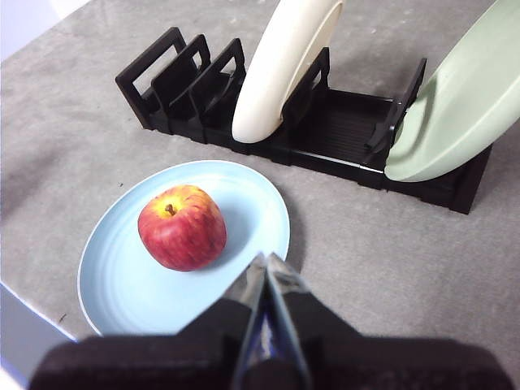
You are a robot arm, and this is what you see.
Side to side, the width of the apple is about 6.8 cm.
